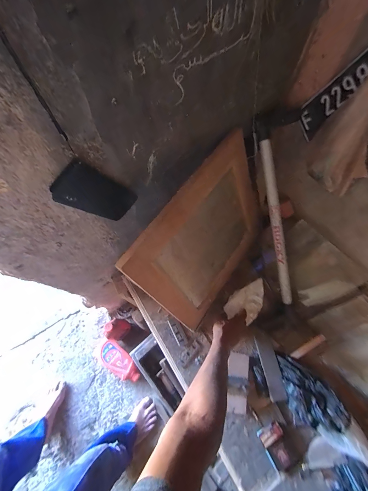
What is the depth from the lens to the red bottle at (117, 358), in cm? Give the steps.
Edges: (102, 345), (137, 380)
Actual span across the view ~ 24.1 cm
Span in the image = sqrt((137 - 102)**2 + (380 - 345)**2) = 49 px
Focal length ~ 220 px
Distance from the camera = focal length * actual span / span in the image = 220 * 24.1 / 49 = 108.2 cm
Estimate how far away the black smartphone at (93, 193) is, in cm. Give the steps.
Edges: (58, 175), (125, 214)
Actual span across the view ~ 15.8 cm
Span in the image = sqrt((125 - 58)**2 + (214 - 175)**2) = 78 px
Distance from the camera = focal length * actual span / span in the image = 220 * 15.8 / 78 = 44.6 cm
